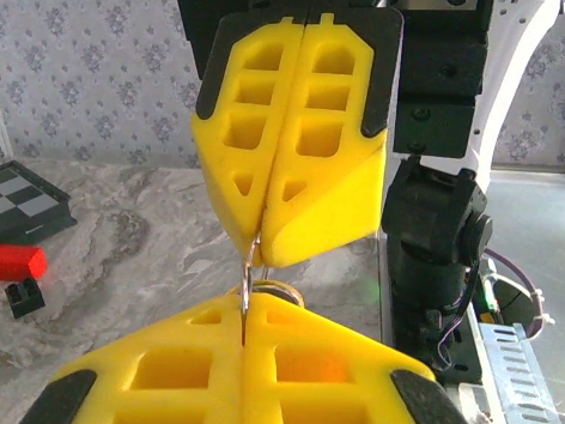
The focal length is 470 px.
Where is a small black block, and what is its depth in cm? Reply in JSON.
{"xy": [25, 296], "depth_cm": 49.1}
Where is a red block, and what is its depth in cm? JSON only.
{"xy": [8, 262], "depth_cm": 52.9}
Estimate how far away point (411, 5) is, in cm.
14.7
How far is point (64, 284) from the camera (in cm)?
53.1
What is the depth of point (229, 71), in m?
0.128
